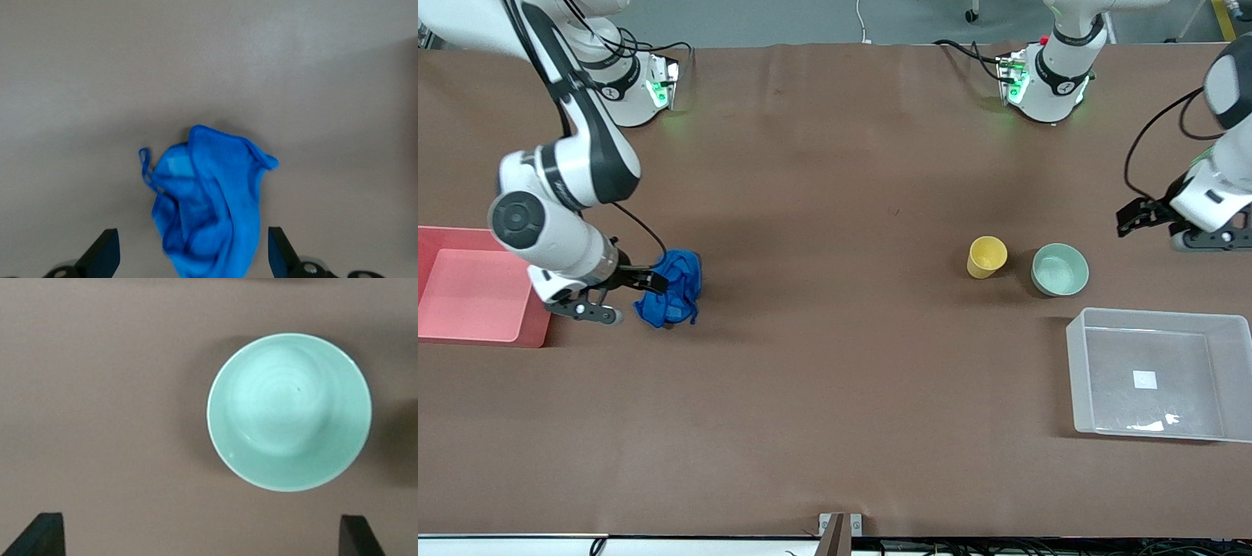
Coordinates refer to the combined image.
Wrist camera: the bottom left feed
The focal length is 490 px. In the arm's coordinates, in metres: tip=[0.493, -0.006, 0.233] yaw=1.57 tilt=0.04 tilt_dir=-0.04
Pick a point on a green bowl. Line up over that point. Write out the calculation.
Green bowl: pixel (288, 410)
Going straight down, the gripper lands at: (219, 404)
Error right in the picture: about 0.055 m
Error up in the picture: about -0.011 m
Picture right, in the arm's axes = (cos(yaw), sin(yaw)) = (cos(1.57), sin(1.57)) = (0.001, 1.000)
Picture up, in the arm's axes = (-sin(yaw), cos(yaw)) = (-1.000, 0.001)
Move = error right * picture right + error up * picture up = 0.055 * (0.001, 1.000) + (-0.011) * (-1.000, 0.001) = (0.011, 0.055) m
Target = tip + move = (0.493, -0.006) + (0.011, 0.055) = (0.504, 0.049) m
Length of the move = sqrt(0.011^2 + 0.055^2) = 0.056 m
Lined up already (within 0.02 m)? 0.056 >= 0.02, so no
